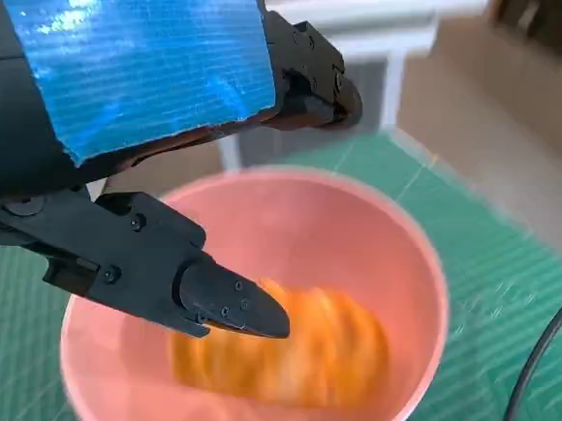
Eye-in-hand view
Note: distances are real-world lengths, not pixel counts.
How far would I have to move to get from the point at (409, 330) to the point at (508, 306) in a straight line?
13.5 centimetres
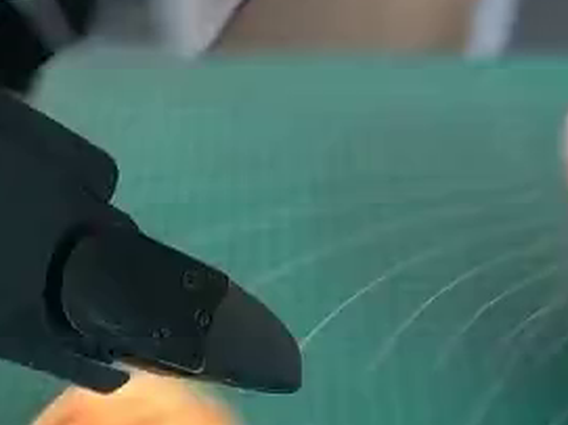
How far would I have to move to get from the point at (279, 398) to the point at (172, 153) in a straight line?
15.3 centimetres
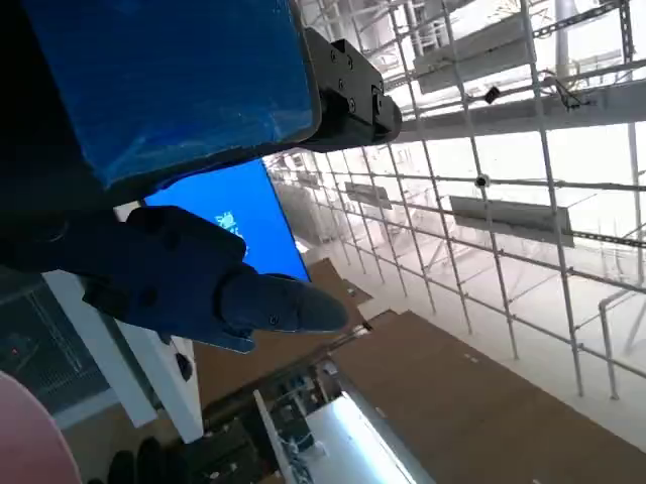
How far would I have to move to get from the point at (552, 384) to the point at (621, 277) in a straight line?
86.5 centimetres
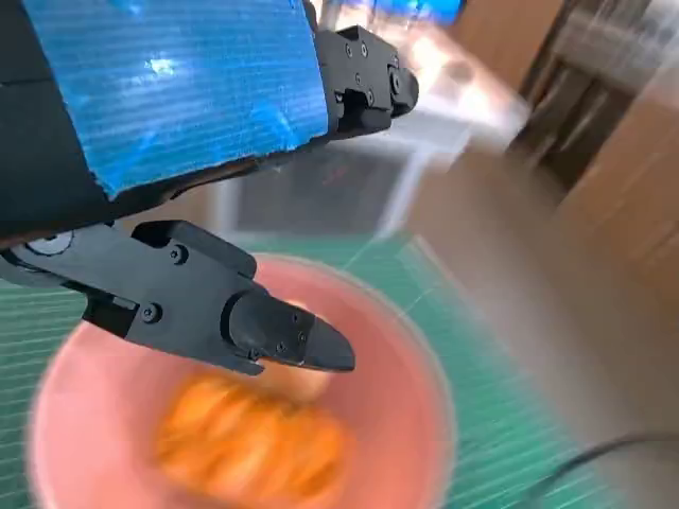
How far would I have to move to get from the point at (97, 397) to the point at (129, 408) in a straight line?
2.2 centimetres
